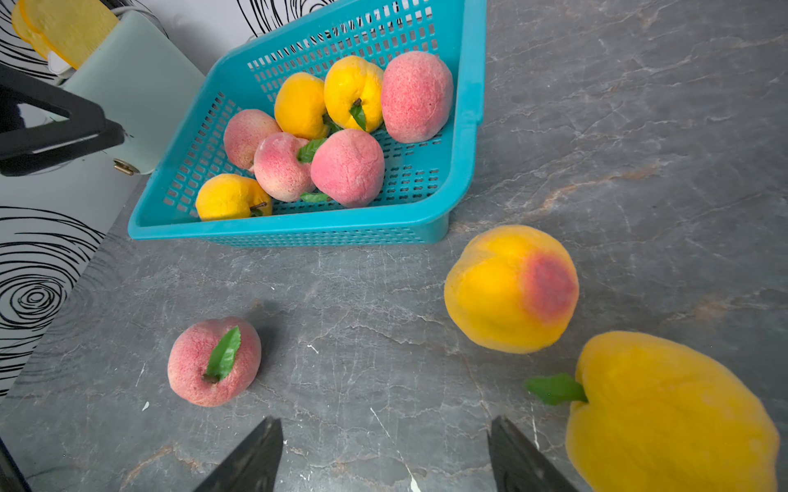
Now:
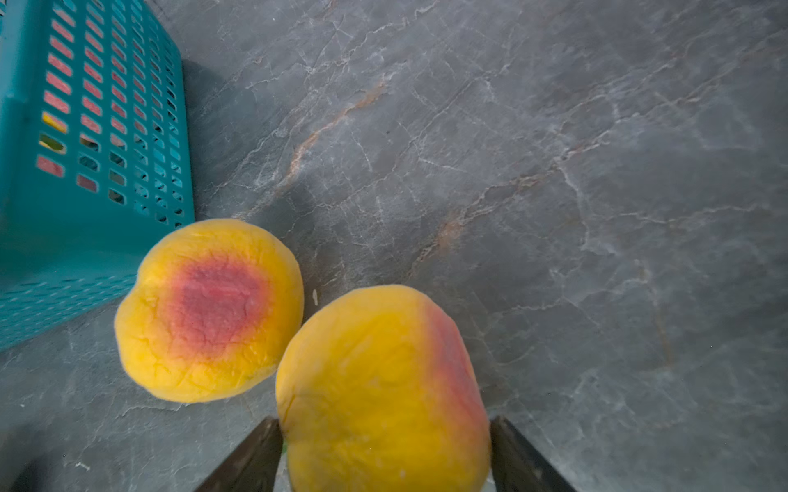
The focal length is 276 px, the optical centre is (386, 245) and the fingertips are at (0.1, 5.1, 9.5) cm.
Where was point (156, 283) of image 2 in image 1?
[517, 257]
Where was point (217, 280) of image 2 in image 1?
[553, 271]
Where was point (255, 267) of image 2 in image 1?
[571, 274]
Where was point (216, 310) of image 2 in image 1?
[552, 292]
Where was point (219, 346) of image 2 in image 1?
[549, 315]
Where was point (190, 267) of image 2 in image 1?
[540, 256]
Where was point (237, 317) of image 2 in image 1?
[560, 301]
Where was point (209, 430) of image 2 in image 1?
[427, 369]
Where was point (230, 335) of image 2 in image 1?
[554, 311]
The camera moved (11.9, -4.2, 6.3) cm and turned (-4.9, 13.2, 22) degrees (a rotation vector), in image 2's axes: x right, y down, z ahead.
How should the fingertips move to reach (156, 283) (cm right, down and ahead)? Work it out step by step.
In image 1: (517, 257)
Lens distortion: small
Corrected for the turn = (517, 257) rotated by (4.9, -13.2, -22) degrees = (439, 199)
Shift in x = 439 − 156 = 283 px
Pixels from centre = 439 − 386 = 53 px
Depth = (focal length × move right − pixels from centre × move ahead) ÷ shift = (276 × 11.9 − 53 × 6.3) ÷ 283 = (3284.4 − 333.9) ÷ 283 = 2950.5 ÷ 283 = 10.4 cm
Right of the camera = (x − centre x) × depth ÷ focal length = (156 − 386) × 10.4 ÷ 276 = -8.7 cm
Down from the camera = (y − centre y) × depth ÷ focal length = (283 − 245) × 10.4 ÷ 276 = 1.4 cm
From the fingertips = (right, down, depth) − fingertips = (-8.7, 1.4, 10.4) − (0.1, 5.1, 9.5) = (-8.8, -3.7, 0.9) cm
Between the fingers? no
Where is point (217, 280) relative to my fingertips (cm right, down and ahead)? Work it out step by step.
In image 1: (553, 271)
Lens distortion: small
Corrected for the turn = (553, 271) rotated by (4.9, -13.2, -22) degrees = (471, 200)
Shift in x = 471 − 217 = 254 px
Pixels from centre = 471 − 386 = 85 px
Depth = (focal length × move right − pixels from centre × move ahead) ÷ shift = (276 × 11.9 − 85 × 6.3) ÷ 254 = (3284.4 − 535.5) ÷ 254 = 2748.9 ÷ 254 = 10.8 cm
Right of the camera = (x − centre x) × depth ÷ focal length = (217 − 386) × 10.8 ÷ 276 = -6.6 cm
Down from the camera = (y − centre y) × depth ÷ focal length = (280 − 245) × 10.8 ÷ 276 = 1.4 cm
From the fingertips = (right, down, depth) − fingertips = (-6.6, 1.4, 10.8) − (0.1, 5.1, 9.5) = (-6.7, -3.7, 1.3) cm
Between the fingers? no
